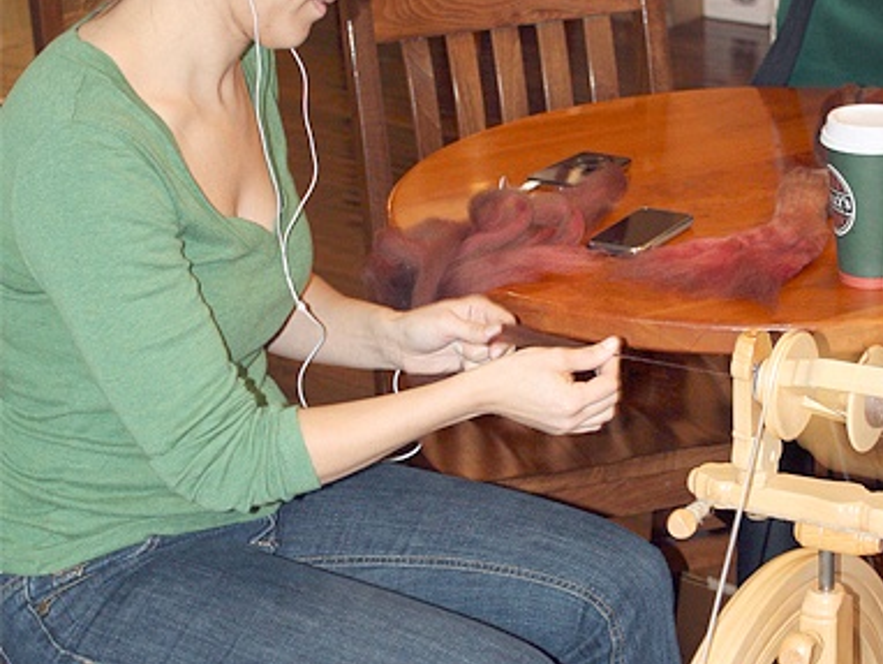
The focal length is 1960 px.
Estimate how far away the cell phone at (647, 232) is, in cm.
171.6
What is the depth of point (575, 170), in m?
1.861
